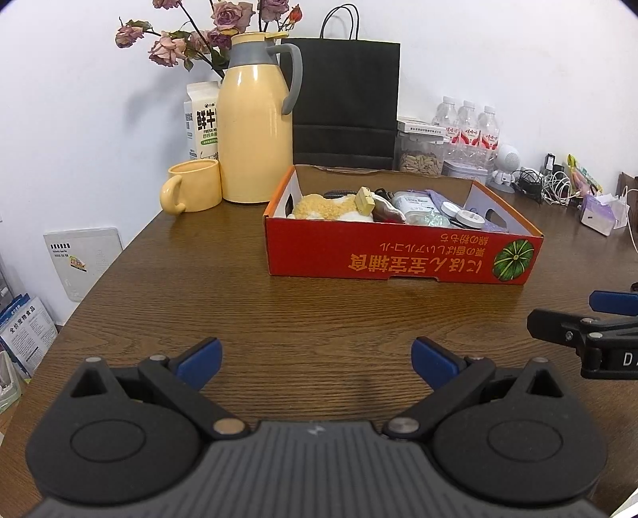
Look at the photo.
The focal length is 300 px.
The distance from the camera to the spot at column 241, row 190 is 0.504 m.
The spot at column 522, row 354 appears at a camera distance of 0.226 m.
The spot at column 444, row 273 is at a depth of 0.315 m.
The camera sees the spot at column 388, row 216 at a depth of 0.367 m.
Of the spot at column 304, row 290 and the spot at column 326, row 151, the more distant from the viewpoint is the spot at column 326, row 151.
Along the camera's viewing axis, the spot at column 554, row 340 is 0.128 m out.
